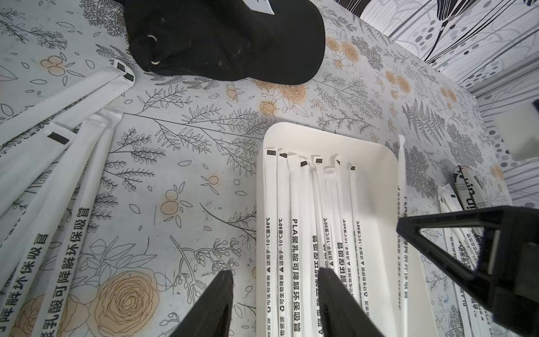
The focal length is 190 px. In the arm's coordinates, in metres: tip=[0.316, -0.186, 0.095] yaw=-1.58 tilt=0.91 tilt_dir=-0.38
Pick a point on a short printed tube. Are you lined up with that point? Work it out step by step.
Short printed tube: at (469, 186)
Where the gripper would land if lowered straight down: (232, 263)
Gap right in the image ≈ 0.404 m
Gap up in the image ≈ 0.103 m
Image right, in the arm's axes = (cos(yaw), sin(yaw)) = (cos(-1.58), sin(-1.58)) = (-0.009, -1.000)
Image up, in the arm's axes = (-sin(yaw), cos(yaw)) = (1.000, -0.009)
Move = gap right × image right + gap up × image up = 0.404 × (-0.009, -1.000) + 0.103 × (1.000, -0.009) = (0.099, -0.405) m
Target = tip + move = (0.316, -0.186) + (0.099, -0.405) = (0.415, -0.591) m
Distance to move = √(0.099² + (-0.405)²) = 0.417 m
Lined up (within 0.02 m)? 0.417 ≥ 0.02, so no
